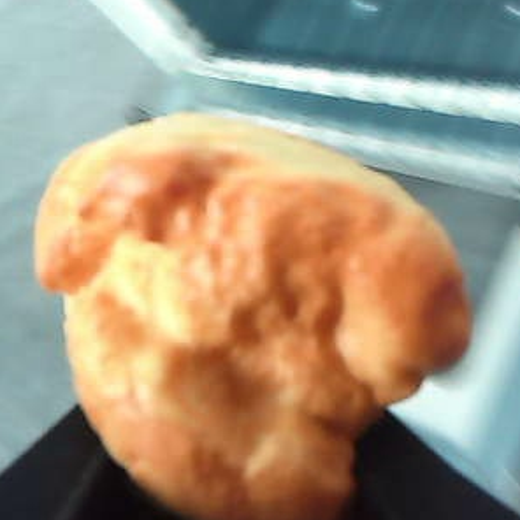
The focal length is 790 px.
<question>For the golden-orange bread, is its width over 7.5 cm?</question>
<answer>no</answer>
